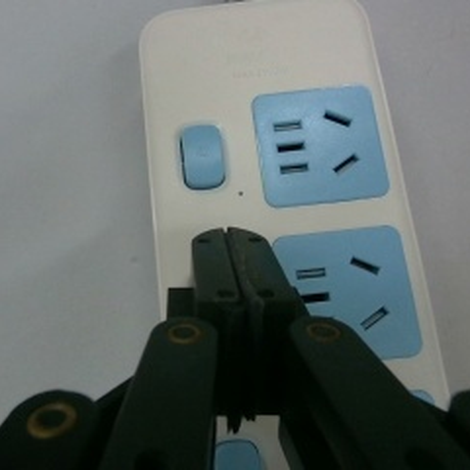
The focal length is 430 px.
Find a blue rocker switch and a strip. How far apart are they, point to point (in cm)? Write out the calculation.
Blue rocker switch: at (202, 159), depth ≈ 11.9 cm
Strip: at (208, 59), depth ≈ 12.8 cm
Offset across the image ≈ 3.2 cm
Depth offset = 12.8 - 11.9 = 0.9 cm
Straight-line distance = sqrt(offset across the image^2 + depth offset^2) = sqrt(3.2^2 + 0.9^2) = 3.3 cm
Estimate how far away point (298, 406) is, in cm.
7.0
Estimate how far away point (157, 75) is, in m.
0.128
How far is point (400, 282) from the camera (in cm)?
11.0
